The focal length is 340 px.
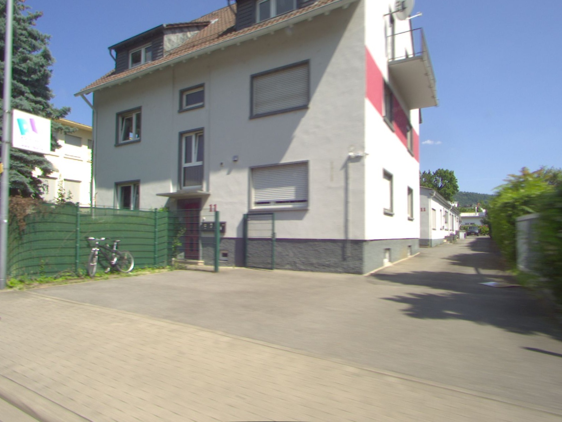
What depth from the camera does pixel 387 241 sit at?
39.2ft

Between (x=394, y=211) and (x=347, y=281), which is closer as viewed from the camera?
(x=347, y=281)

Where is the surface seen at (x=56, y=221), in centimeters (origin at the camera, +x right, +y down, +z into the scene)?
(-555, 24, 830)

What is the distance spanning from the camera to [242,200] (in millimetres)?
11696

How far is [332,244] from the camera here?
33.1 ft

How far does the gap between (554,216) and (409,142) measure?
42.1ft

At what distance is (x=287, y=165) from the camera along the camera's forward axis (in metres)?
11.0

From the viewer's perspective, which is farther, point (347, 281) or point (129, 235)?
point (129, 235)

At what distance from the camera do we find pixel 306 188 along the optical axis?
35.2 feet

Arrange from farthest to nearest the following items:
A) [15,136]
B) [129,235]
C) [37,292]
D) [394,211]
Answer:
[394,211]
[129,235]
[15,136]
[37,292]

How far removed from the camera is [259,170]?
11.6 m

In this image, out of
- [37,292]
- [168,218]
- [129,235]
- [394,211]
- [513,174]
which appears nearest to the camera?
[37,292]

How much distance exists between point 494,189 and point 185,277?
13.0 meters

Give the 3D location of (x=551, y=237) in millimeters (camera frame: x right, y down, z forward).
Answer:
(3894, 374, 5130)

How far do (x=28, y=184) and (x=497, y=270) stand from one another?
59.0 ft

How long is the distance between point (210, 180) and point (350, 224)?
5.38 m

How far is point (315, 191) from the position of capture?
10.4 m

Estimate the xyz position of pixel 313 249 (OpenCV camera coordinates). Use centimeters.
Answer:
(96, 112, 1038)

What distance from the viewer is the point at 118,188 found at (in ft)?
49.8

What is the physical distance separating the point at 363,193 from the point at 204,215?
5858mm

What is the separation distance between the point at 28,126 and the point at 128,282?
13.2ft

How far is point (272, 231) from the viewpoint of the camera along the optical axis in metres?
11.0
